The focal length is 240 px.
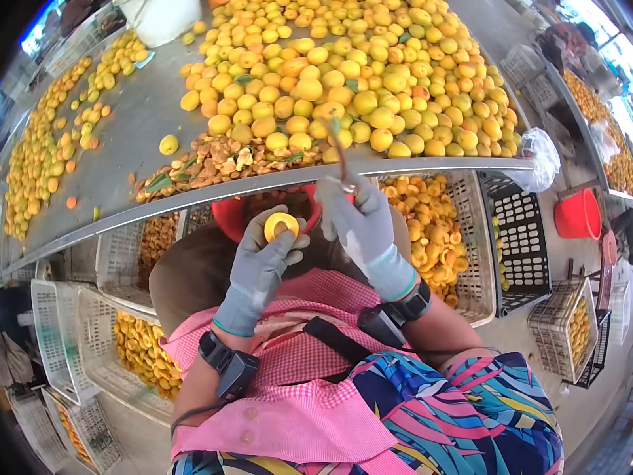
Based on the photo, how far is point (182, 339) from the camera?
0.354 meters

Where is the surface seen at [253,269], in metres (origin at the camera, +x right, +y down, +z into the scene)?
(-0.077, 0.039, 0.289)

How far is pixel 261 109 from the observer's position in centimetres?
42.9

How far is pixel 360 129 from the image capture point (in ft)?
1.437

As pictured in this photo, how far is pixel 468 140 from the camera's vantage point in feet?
1.362

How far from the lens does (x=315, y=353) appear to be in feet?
1.004

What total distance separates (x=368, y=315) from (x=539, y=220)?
0.860 metres

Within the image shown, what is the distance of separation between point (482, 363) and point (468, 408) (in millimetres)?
88

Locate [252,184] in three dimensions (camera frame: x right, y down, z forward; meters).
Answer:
(-0.110, -0.090, 0.400)

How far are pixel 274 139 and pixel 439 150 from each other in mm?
332

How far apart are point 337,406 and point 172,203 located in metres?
0.424

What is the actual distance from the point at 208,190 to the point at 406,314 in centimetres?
37.2

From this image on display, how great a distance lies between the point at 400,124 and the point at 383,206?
296 millimetres

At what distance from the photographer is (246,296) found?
285 millimetres

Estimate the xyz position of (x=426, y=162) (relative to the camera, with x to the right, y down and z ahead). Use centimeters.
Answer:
(20.5, -14.4, 41.2)

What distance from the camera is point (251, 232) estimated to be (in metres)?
0.320

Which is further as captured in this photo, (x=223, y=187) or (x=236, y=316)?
(x=223, y=187)

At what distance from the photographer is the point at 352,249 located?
24.3cm

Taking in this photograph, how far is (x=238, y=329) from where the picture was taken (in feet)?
0.898
